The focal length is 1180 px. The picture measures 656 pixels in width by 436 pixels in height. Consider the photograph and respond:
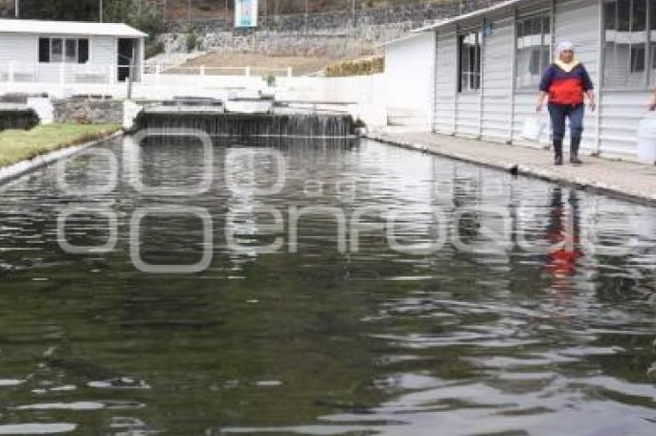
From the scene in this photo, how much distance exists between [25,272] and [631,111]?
1509 cm

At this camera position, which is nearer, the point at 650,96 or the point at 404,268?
the point at 404,268

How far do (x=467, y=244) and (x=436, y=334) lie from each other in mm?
4295

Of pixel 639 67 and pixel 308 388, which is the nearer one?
pixel 308 388

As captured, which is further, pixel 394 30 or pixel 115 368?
pixel 394 30

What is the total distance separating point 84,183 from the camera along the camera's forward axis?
1826 cm

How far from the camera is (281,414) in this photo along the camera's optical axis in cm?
495

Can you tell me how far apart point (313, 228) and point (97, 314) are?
202 inches

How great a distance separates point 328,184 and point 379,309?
11051mm

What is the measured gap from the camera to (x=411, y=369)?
5775mm

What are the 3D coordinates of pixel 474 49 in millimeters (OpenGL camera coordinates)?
(4319, 4982, -34613)

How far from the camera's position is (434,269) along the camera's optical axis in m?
9.26

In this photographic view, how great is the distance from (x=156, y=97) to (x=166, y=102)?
674 cm

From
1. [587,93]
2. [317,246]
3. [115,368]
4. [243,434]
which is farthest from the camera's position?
[587,93]

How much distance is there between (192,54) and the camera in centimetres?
7895

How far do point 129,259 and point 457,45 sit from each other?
27.6 m

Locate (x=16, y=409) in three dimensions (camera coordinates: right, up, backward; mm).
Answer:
(-1329, -819, -5037)

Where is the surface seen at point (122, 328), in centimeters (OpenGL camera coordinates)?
(-118, -63, -676)

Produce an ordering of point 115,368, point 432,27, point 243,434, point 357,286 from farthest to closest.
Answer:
point 432,27 → point 357,286 → point 115,368 → point 243,434

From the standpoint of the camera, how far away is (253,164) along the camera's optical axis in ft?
79.7

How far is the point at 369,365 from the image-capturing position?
19.2ft

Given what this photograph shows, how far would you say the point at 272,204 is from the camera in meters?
15.0

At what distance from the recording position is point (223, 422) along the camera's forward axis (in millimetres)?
4815
